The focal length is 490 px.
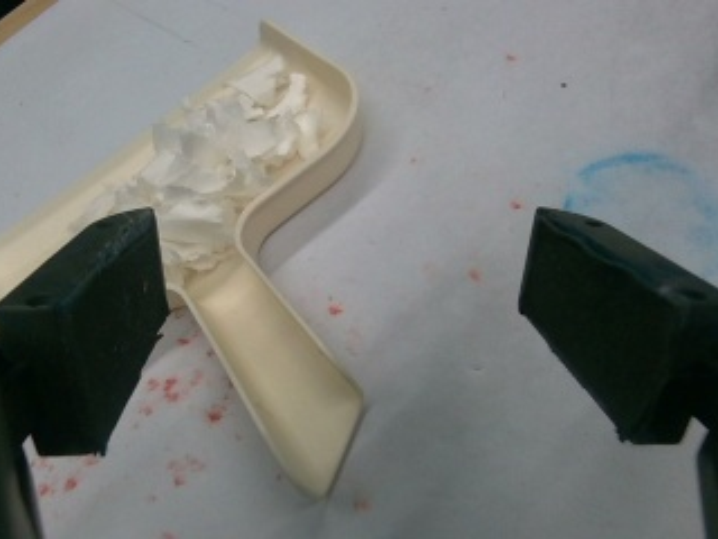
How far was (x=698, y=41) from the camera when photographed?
183 millimetres

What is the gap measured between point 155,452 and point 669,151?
190 millimetres

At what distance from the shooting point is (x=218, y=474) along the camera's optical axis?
14.2 cm

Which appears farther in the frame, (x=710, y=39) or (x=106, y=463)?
(x=710, y=39)

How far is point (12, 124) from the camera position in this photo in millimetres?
264

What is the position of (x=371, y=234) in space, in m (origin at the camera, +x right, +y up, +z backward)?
(0.004, 0.012, -0.173)

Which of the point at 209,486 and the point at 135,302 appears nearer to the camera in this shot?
the point at 135,302

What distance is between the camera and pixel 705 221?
5.90 inches

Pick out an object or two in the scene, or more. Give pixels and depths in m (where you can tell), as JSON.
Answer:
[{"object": "faint blue ring", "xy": [656, 203]}, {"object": "cream dustpan", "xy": [286, 364], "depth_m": 0.155}]

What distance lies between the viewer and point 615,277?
79 mm

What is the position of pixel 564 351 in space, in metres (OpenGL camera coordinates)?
(0.038, -0.015, -0.093)

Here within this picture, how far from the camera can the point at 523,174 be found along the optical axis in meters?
0.17

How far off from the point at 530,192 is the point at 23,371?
0.497 ft

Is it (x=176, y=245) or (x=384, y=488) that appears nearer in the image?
(x=384, y=488)

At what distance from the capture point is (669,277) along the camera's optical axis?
75 millimetres

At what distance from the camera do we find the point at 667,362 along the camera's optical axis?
0.234 feet

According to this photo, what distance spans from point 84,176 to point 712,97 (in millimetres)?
255

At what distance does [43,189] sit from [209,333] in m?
0.14
